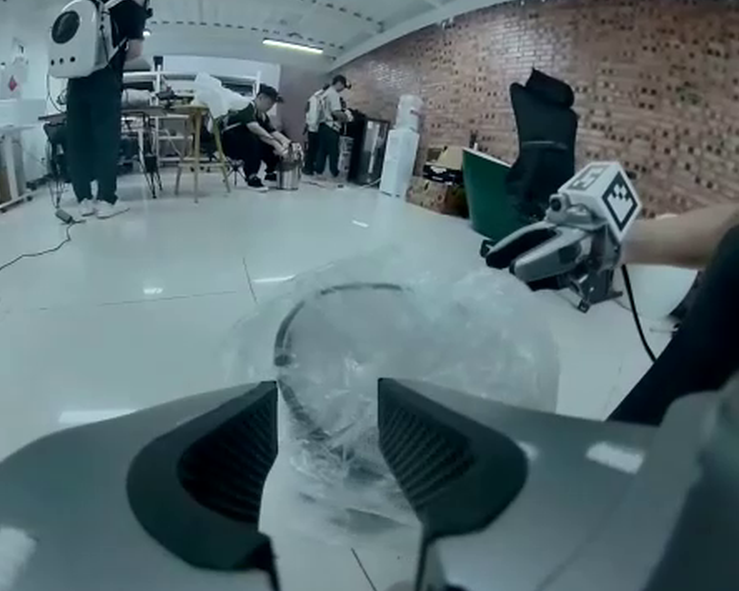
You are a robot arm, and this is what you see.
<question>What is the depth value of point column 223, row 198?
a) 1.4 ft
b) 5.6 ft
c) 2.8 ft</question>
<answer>b)</answer>
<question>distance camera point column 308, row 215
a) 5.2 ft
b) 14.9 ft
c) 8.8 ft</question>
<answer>a)</answer>
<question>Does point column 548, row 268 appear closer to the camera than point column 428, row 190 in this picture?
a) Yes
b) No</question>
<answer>a)</answer>
